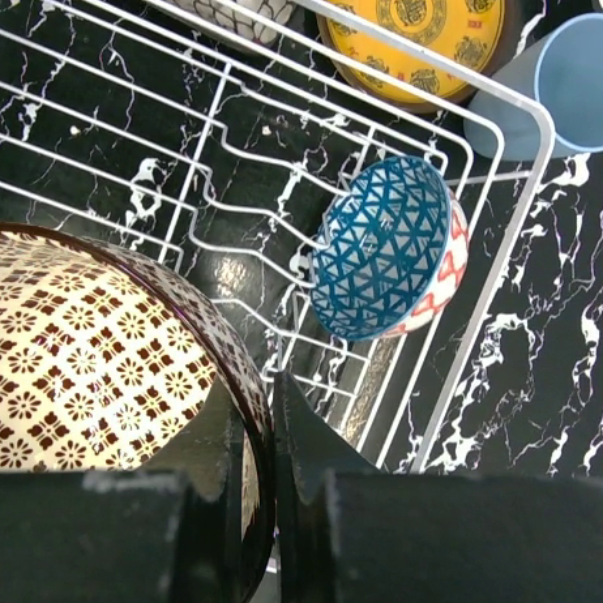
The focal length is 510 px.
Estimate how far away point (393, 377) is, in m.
0.42
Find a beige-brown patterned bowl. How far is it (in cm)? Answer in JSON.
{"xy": [20, 347], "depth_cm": 15.8}
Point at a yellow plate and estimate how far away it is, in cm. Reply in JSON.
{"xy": [461, 28], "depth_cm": 38.5}
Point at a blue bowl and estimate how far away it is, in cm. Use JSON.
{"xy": [385, 231], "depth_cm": 36.2}
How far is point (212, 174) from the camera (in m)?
0.38
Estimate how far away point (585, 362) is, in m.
0.45
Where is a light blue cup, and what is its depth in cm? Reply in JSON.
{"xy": [589, 71], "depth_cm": 33.5}
